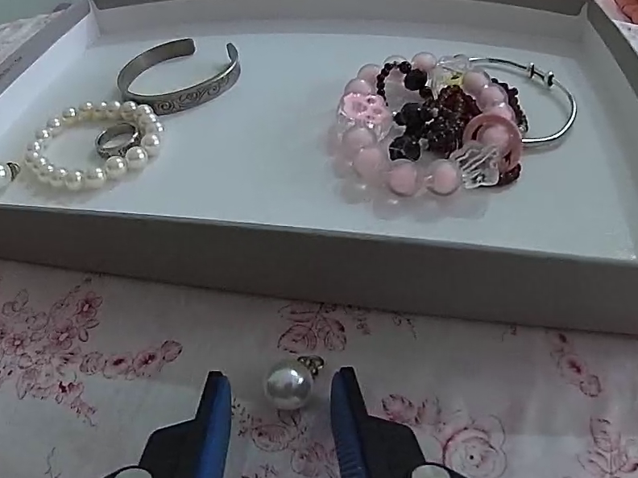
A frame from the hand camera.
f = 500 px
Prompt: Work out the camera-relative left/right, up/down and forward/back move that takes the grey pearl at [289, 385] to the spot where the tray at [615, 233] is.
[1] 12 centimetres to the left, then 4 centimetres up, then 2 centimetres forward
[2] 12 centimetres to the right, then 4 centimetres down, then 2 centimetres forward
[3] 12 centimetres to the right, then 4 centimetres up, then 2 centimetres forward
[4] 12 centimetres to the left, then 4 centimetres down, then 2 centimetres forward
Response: 3

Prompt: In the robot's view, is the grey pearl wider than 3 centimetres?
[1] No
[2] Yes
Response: 1

